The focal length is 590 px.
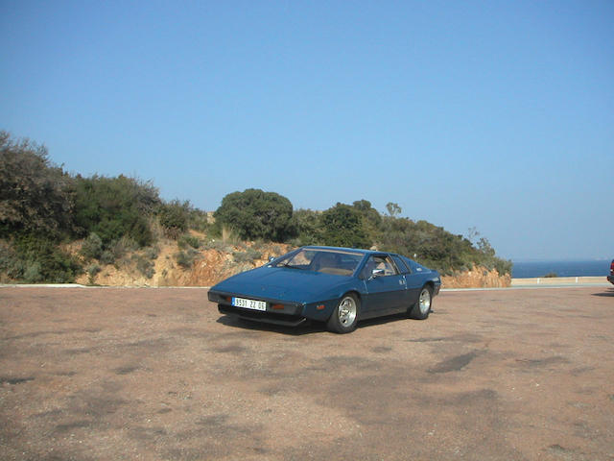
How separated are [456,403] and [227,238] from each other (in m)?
19.8

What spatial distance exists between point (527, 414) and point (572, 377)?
5.56ft

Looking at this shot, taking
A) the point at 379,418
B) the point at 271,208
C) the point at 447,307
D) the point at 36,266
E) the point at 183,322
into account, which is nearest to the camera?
the point at 379,418

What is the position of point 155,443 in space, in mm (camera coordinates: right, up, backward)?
(-1037, -1458, -4043)

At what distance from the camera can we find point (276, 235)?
27672mm

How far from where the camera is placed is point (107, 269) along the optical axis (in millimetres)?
18828

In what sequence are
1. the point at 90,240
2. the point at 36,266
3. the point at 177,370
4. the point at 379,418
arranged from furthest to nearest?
1. the point at 90,240
2. the point at 36,266
3. the point at 177,370
4. the point at 379,418

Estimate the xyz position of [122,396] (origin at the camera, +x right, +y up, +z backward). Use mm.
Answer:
(-1573, -1410, -5020)

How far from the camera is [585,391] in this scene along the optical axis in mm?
5922

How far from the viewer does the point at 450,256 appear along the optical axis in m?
32.0

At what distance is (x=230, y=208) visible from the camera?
26922 millimetres

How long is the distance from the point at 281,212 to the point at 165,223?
625cm

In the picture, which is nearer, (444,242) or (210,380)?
(210,380)

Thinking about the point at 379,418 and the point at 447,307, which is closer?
the point at 379,418

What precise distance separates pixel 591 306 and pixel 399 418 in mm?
11009

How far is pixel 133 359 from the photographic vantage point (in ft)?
20.5

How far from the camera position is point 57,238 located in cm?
1808

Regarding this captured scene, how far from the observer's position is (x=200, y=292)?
42.6ft

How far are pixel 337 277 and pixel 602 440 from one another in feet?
15.9

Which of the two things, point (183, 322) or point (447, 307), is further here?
point (447, 307)

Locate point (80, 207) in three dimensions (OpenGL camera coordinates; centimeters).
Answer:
(-757, 75, -1967)

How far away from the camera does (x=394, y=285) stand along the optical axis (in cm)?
988

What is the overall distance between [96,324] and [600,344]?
7.22m
